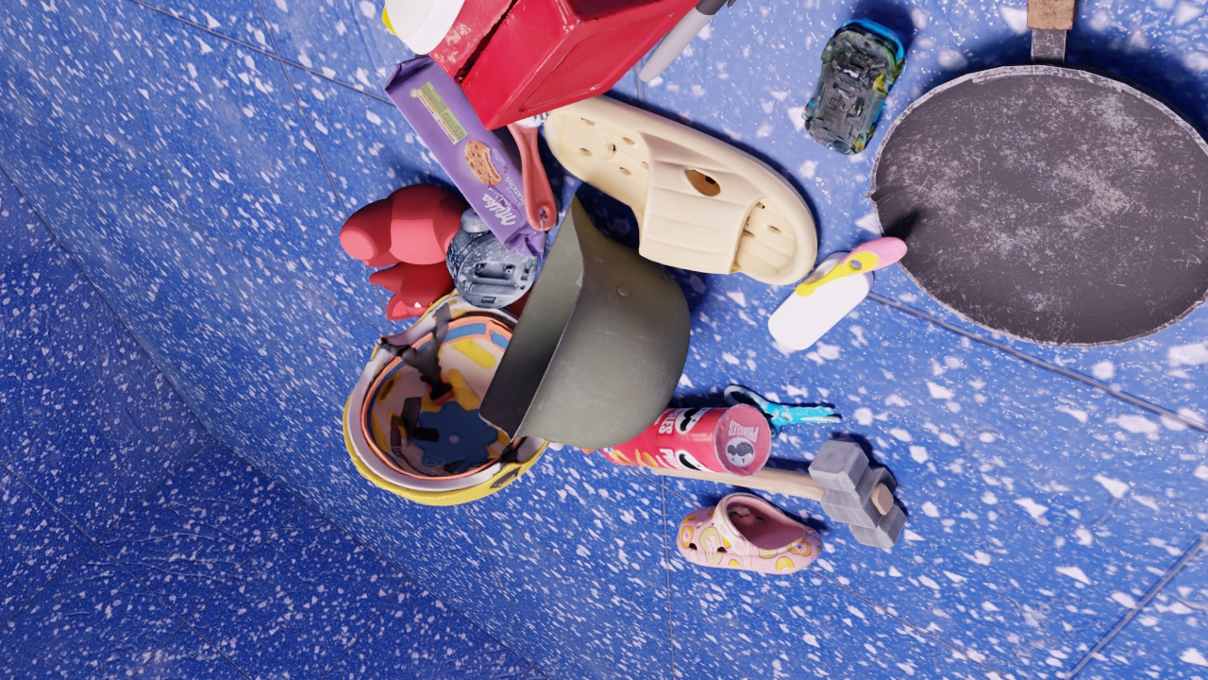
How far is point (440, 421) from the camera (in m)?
0.87
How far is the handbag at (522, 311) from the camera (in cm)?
99.1
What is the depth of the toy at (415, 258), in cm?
98.8
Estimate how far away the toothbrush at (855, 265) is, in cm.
63.5
